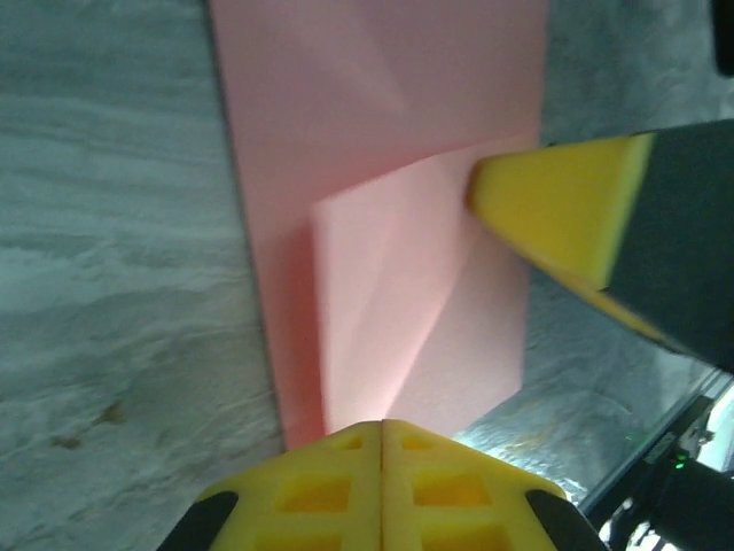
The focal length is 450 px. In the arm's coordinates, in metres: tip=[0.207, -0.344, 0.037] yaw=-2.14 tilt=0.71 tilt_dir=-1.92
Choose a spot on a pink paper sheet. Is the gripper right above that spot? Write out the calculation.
Pink paper sheet: pixel (348, 91)
Spot straight below the gripper: (315, 395)
Offset right in the picture ≈ 0.010 m
Offset up in the picture ≈ 0.070 m
Picture right, in the arm's axes = (cos(yaw), sin(yaw)) = (cos(-2.14), sin(-2.14)) = (-0.539, -0.842)
Picture up, in the arm's axes = (-sin(yaw), cos(yaw)) = (0.842, -0.539)
Move = offset right * picture right + offset up * picture up = 0.010 * (-0.539, -0.842) + 0.070 * (0.842, -0.539) = (0.054, -0.046) m
Goal = tip + move = (0.207, -0.344) + (0.054, -0.046) = (0.261, -0.390) m
Length of the move = sqrt(0.054^2 + (-0.046)^2) = 0.071 m
Lined up (within 0.02 m)? 0.071 >= 0.02, so no
